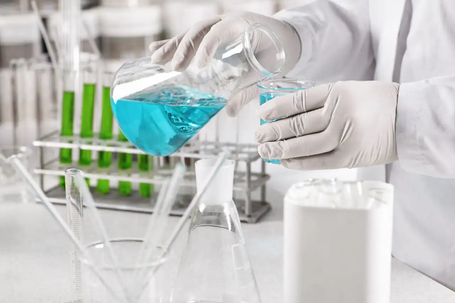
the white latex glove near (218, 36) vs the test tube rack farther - The test tube rack.
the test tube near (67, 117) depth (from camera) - 125 cm.
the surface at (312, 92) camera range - 85 cm.
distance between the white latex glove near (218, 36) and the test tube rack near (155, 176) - 35 cm.
